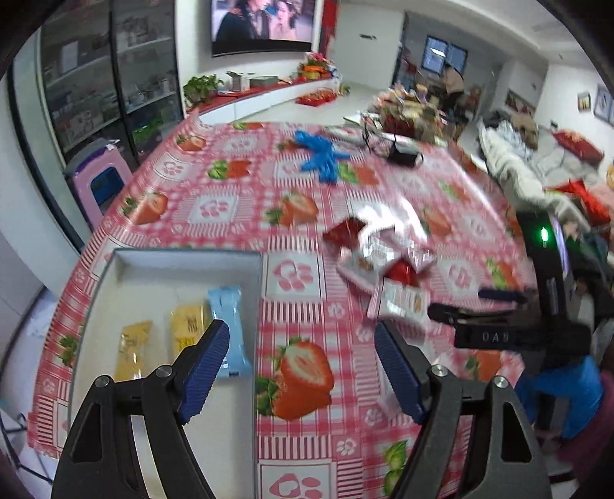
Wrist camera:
The depth at the point at [279, 279] is 11 inches.
Along the camera's viewing axis, the point at [230, 425] is 7 inches out.
Of the point at [158, 93] and the point at [197, 83], the shallower in depth is the point at [158, 93].
